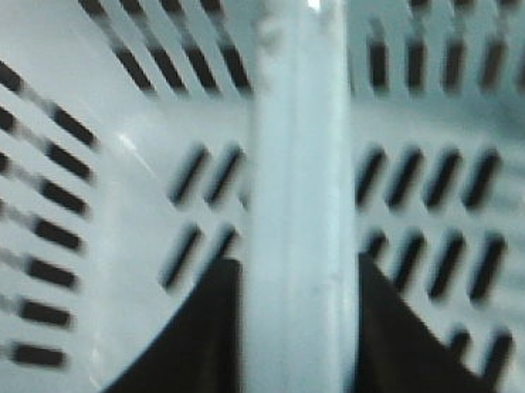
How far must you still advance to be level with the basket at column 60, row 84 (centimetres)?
17.4
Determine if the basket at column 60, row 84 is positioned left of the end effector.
yes
